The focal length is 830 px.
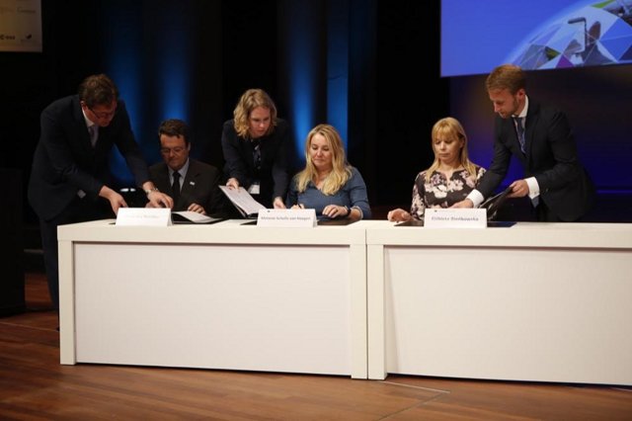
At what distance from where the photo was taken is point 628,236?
110 inches

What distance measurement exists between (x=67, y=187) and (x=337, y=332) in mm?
1595

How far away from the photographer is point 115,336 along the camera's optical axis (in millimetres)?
3299

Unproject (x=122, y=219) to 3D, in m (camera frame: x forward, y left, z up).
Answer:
(3.28, 0.77, -0.04)

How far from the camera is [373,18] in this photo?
7574 millimetres

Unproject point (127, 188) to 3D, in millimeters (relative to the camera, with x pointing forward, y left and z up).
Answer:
(6898, 1572, 186)

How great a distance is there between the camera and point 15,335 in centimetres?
401

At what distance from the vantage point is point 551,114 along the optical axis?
10.7ft

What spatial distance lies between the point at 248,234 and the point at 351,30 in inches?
183

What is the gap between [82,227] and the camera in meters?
3.30

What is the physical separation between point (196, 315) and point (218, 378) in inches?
10.3

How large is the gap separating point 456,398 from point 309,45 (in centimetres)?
438

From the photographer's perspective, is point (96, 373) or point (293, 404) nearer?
point (293, 404)

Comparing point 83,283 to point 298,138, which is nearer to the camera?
point 83,283

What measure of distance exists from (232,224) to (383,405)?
3.24ft

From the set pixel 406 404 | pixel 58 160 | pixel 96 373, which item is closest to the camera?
pixel 406 404

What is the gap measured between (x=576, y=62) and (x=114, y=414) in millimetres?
4635

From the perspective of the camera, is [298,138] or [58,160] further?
[298,138]

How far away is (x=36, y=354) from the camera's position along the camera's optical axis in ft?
11.7

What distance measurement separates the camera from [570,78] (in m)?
6.80

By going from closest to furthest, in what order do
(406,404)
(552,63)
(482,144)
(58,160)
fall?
1. (406,404)
2. (58,160)
3. (552,63)
4. (482,144)

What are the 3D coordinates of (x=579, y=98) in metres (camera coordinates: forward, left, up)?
(6.75, -2.15, 0.92)

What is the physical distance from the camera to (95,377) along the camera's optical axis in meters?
3.14
